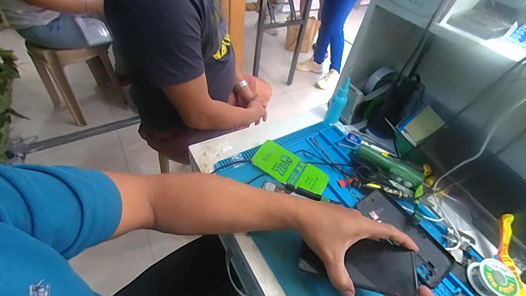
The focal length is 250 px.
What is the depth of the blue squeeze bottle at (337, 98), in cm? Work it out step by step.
Endpoints: (349, 77), (328, 123)
Physical size: about 12.1 cm
Size in the image = sqrt((349 - 328)^2 + (123 - 77)^2) = 51 px
Depth = focal length * physical size / size in the image = 250 * 12.1 / 51 = 59.3 cm
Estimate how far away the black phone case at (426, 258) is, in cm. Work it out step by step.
Endpoints: (364, 197), (444, 276)
Physical size: about 19.4 cm
Size in the image = sqrt((444 - 364)^2 + (276 - 197)^2) = 112 px
Depth = focal length * physical size / size in the image = 250 * 19.4 / 112 = 43.3 cm
